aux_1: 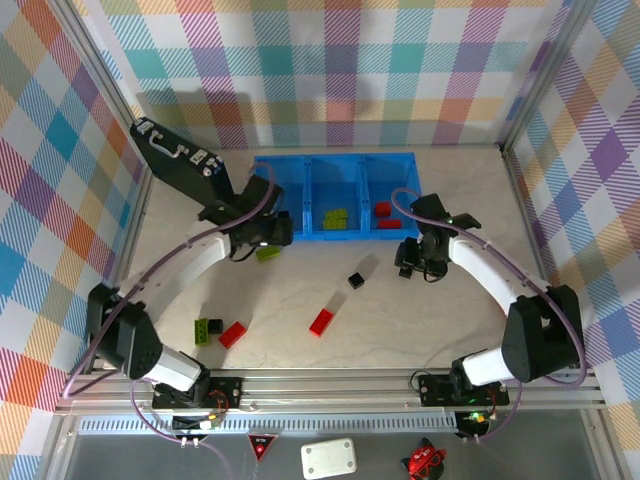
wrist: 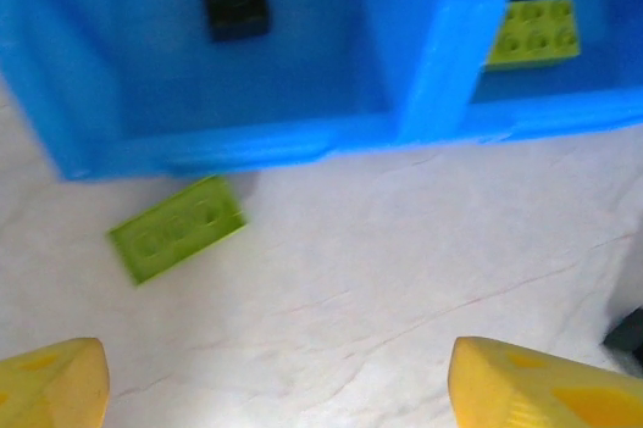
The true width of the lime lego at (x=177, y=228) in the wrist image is 31 mm.
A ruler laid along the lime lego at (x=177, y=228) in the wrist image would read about 64 mm.
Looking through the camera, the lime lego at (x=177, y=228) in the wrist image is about 241 mm away.
